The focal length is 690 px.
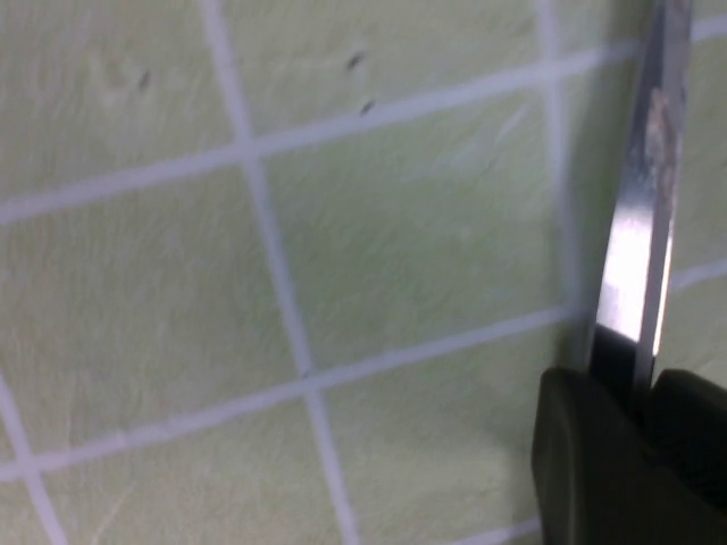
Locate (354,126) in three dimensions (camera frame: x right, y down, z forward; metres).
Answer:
(-0.001, -0.026, 0.109)

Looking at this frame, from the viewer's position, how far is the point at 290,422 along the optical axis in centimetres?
12.2

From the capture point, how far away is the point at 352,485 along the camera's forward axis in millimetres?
126

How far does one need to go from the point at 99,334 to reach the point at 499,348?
0.223 feet

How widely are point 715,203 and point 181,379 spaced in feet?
0.32

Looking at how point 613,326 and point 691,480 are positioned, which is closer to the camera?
point 691,480

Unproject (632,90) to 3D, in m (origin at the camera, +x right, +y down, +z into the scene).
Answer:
(0.044, -0.032, 0.113)

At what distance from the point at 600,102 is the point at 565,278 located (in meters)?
0.03

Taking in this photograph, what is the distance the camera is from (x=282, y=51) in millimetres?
105

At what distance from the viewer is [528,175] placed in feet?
0.38

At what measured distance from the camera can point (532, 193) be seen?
0.12 metres

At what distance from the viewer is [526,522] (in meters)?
0.13

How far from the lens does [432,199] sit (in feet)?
0.37

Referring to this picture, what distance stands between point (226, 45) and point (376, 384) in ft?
0.20

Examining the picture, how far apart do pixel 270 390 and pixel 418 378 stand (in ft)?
0.09

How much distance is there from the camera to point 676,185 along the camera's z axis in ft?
0.38

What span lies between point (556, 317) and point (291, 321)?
4.7 cm

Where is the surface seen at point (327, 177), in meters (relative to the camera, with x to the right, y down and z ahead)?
(-0.005, -0.018, 0.111)

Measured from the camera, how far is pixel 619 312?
120mm

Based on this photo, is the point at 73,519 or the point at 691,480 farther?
the point at 73,519
